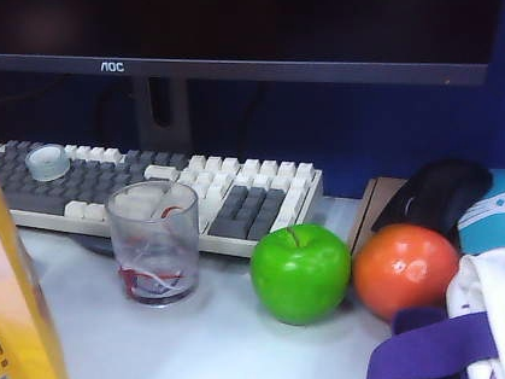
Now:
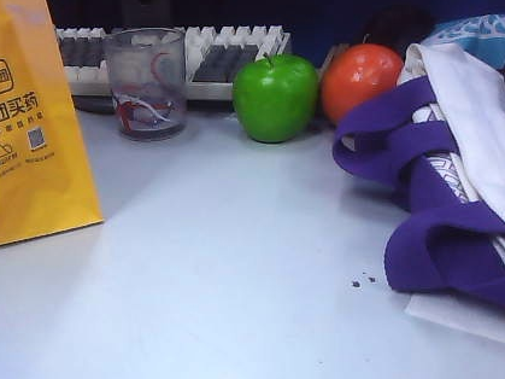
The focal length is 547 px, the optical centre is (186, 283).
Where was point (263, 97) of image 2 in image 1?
[284, 284]
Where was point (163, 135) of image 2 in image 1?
[171, 301]
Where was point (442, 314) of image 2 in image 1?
out of view
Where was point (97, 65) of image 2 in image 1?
[105, 204]
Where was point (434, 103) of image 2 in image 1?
[495, 359]
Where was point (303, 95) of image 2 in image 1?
[331, 284]
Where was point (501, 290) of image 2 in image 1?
out of view
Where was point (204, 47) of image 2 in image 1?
[224, 186]
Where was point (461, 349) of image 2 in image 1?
out of view
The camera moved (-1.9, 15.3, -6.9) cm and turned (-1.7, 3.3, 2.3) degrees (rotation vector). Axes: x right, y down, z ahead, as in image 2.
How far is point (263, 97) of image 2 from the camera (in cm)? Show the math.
In image 1: (284, 284)
Lens distortion: small
With the camera's turn undone = (284, 284) rotated by (1.7, -3.3, -2.3) degrees = (251, 265)
Parallax in y = 265 − 97 = 168 px
Pixels from centre = 265 − 283 = -18 px
Depth = (focal length × move down − pixels from centre × move ahead) / parallax = (547 × 15.3 − (-18) × (-6.9)) / 168 = (8369.1 − 124.2) / 168 = 8244.9 / 168 = 49.1 cm
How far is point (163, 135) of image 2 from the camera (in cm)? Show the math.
In image 1: (171, 301)
Lens distortion: small
With the camera's turn undone = (171, 301) rotated by (1.7, -3.3, -2.3) degrees = (140, 286)
Parallax in y = 286 − 135 = 151 px
Pixels from centre = 286 − 283 = 3 px
Depth = (focal length × move down − pixels from centre × move ahead) / parallax = (547 × 15.3 − 3 × (-6.9)) / 151 = (8369.1 − (-20.7)) / 151 = 8389.8 / 151 = 55.6 cm
